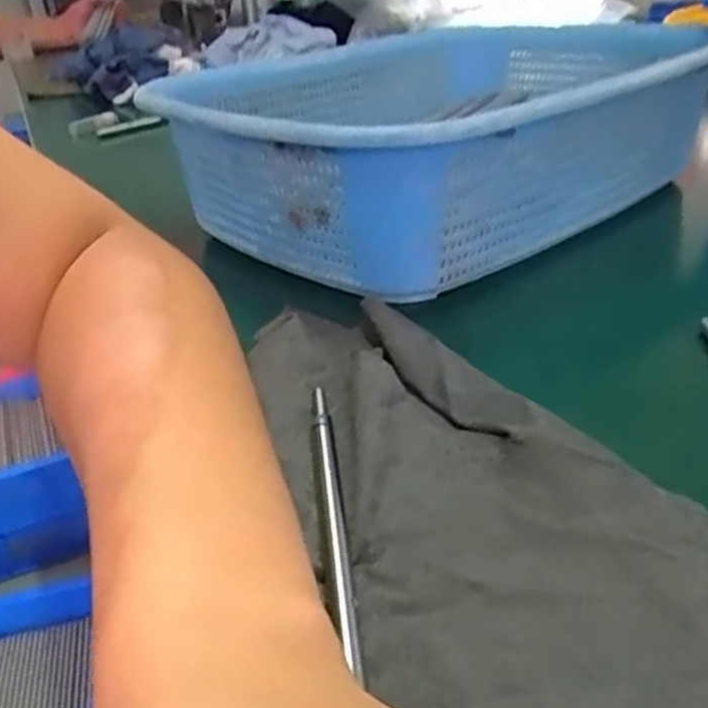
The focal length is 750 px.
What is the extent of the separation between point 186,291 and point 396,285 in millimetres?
133

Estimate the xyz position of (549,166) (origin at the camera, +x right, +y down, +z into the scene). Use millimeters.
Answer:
(96, -92, 374)

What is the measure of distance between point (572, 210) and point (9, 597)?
3.209ft

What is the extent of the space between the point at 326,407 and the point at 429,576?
0.09 m

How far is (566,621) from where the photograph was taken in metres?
0.19

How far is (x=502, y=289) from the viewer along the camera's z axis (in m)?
0.42

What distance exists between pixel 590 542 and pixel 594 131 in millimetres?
247

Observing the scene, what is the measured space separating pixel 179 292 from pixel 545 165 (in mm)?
208

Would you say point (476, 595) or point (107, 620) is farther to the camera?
point (476, 595)

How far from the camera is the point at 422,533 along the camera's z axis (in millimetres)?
222

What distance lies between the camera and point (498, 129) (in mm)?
315

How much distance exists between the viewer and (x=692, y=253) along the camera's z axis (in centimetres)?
57.5

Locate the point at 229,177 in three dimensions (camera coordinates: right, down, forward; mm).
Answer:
(-64, -90, 382)

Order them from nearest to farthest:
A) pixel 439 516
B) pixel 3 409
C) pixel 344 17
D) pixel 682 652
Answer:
pixel 682 652, pixel 439 516, pixel 344 17, pixel 3 409

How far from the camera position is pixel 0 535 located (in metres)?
1.16

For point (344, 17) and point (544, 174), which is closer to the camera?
point (544, 174)

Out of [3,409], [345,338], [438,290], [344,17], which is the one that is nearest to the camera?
[345,338]

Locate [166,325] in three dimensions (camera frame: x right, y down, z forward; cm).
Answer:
(-5.6, -0.8, 22.4)

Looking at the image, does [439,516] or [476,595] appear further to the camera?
[439,516]

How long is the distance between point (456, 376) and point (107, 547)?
0.16 meters

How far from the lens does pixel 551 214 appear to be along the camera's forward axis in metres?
0.41

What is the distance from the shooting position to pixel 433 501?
233mm

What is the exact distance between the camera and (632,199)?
18.25 inches
